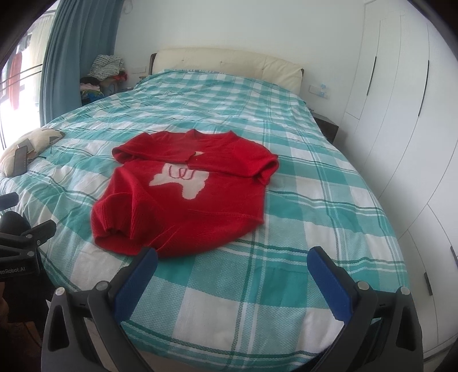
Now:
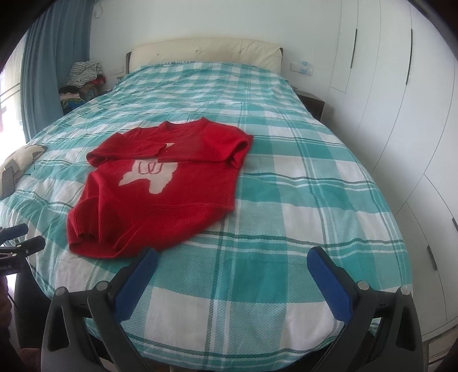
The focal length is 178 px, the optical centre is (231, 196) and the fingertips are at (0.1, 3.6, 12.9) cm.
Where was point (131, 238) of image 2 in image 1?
[169, 239]
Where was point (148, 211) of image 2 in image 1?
[183, 214]
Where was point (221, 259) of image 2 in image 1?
[252, 266]
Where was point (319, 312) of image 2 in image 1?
[331, 317]
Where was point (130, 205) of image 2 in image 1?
[164, 207]
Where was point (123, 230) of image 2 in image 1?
[159, 230]
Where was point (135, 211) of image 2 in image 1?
[170, 213]
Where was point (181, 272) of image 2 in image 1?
[214, 276]
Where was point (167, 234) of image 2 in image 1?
[204, 238]
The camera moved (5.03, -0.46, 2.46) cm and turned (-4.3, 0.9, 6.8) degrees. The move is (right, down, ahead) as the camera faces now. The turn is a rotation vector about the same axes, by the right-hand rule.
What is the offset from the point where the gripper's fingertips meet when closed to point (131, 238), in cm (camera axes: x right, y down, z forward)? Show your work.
Match in image 1: (169, 239)
Lens distortion: too large to triangulate
Estimated depth ≈ 20.2 cm
Right of the camera ≈ -13.1 cm
Down from the camera ≈ 5.6 cm
Offset = (right, down, depth) - fingertips = (-13.1, 5.6, 20.2) - (0.1, 3.6, 12.9) = (-13.2, 2.0, 7.3) cm
Would the fingertips close on that exact spot? no
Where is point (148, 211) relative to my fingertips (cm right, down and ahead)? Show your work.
Match in image 1: (183, 214)
Lens distortion: too large to triangulate
Estimated depth ≈ 26.1 cm
Right of the camera ≈ -13.2 cm
Down from the camera ≈ 2.3 cm
Offset = (right, down, depth) - fingertips = (-13.2, 2.3, 26.1) - (0.1, 3.6, 12.9) = (-13.3, -1.3, 13.2) cm
Would the fingertips close on that exact spot? no
